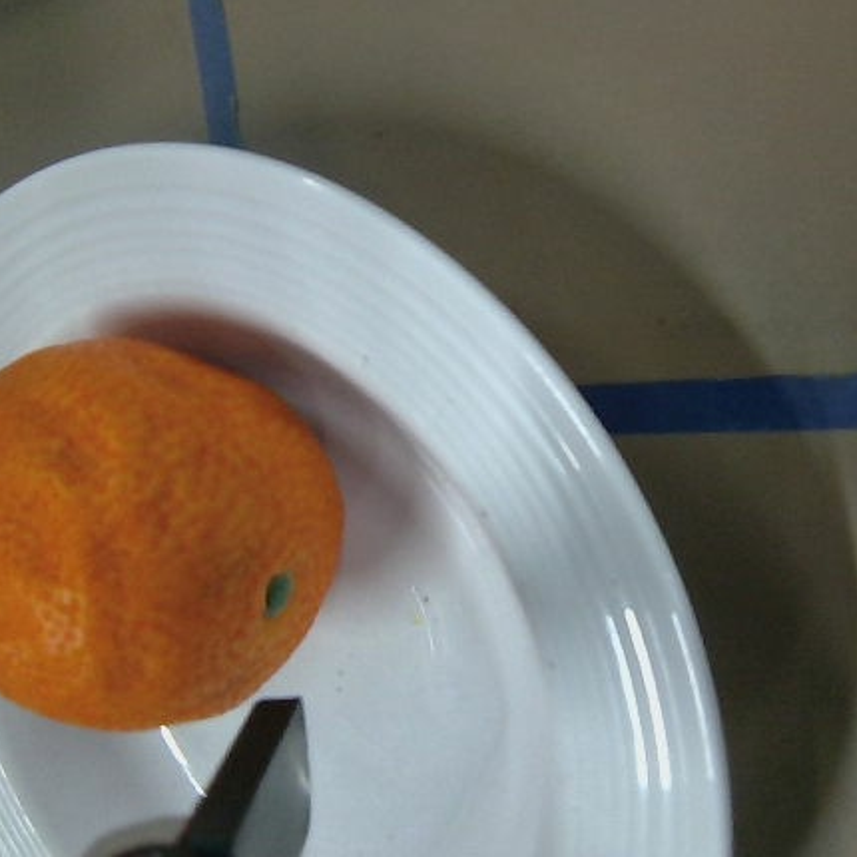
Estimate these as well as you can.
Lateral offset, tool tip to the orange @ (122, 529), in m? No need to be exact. Just about 0.07 meters to the left.
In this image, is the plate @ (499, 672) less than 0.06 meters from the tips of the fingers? Yes.
